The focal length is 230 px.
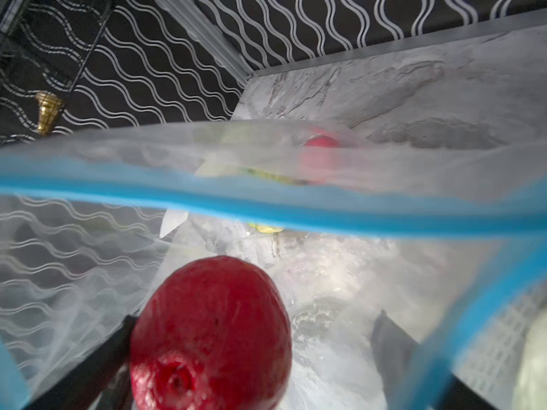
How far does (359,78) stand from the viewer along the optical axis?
0.342m

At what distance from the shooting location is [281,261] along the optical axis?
326 mm

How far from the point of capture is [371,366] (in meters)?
0.225

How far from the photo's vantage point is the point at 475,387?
0.166 meters

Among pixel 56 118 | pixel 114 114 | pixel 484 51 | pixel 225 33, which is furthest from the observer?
pixel 225 33

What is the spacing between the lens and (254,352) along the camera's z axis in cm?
7.4

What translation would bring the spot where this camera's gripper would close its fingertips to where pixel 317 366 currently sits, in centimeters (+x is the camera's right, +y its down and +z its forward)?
(5.3, 11.3, 15.8)

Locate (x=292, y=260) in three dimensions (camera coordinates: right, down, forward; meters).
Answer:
(0.025, 0.070, 0.315)

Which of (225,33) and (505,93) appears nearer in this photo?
(505,93)

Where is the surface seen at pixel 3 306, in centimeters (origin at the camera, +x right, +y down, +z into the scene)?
(-51.5, 18.2, 40.8)

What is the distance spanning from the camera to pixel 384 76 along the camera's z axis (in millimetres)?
318

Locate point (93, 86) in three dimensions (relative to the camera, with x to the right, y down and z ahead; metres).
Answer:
(-0.352, -0.216, 0.419)

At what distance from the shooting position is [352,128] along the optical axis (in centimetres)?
32.3

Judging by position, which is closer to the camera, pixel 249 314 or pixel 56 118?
pixel 249 314

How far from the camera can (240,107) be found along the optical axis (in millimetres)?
541

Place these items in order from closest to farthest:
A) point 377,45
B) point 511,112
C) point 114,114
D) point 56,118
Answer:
point 511,112, point 56,118, point 377,45, point 114,114

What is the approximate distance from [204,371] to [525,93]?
1.054 feet

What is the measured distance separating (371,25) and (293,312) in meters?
0.403

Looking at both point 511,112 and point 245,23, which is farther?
point 245,23

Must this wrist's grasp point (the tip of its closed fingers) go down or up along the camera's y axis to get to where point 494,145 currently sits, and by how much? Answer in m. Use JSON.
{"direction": "up", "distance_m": 0.099}

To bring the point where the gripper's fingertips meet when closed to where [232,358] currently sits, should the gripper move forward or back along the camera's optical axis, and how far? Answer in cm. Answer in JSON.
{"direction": "back", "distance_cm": 2.6}

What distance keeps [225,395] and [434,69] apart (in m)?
0.354

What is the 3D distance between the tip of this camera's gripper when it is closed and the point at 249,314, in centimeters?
2.2

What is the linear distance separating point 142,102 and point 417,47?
0.511 metres

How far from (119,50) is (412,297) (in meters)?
0.610

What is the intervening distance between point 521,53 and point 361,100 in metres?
0.149

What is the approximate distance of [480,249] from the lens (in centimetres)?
20.5
